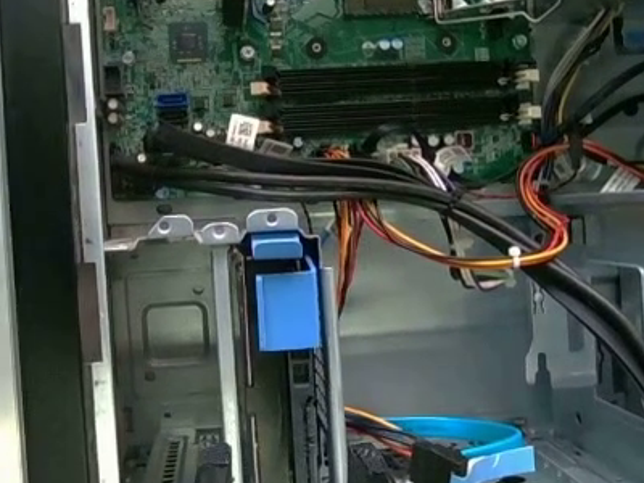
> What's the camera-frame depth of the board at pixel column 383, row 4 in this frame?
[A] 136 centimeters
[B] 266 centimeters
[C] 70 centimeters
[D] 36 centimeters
D
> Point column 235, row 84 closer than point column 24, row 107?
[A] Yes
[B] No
B
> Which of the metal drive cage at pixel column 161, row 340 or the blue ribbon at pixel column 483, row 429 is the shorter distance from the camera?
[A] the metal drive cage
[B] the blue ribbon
B
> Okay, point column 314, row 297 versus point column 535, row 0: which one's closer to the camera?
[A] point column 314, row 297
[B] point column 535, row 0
A
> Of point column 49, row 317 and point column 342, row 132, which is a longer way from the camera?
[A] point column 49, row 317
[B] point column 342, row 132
B
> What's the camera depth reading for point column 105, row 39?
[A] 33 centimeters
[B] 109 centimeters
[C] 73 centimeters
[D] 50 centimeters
A
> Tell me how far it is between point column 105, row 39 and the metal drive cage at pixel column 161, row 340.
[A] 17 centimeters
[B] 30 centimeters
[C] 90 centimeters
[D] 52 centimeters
A
